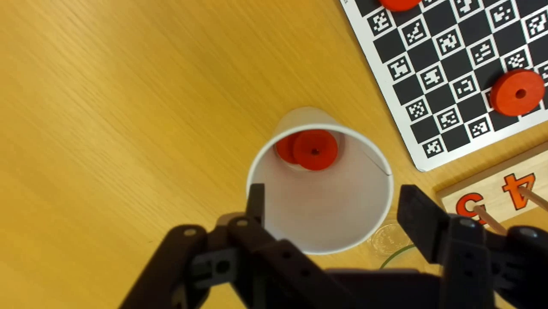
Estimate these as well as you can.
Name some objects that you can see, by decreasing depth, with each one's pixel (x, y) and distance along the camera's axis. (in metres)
- wooden number peg board: [495, 189]; 0.292 m
- red wooden disc: [284, 147]; 0.259 m
- red wooden disc: [315, 149]; 0.256 m
- black white checkerboard: [435, 65]; 0.254 m
- red wooden disc: [517, 92]; 0.254 m
- white paper cup: [336, 208]; 0.231 m

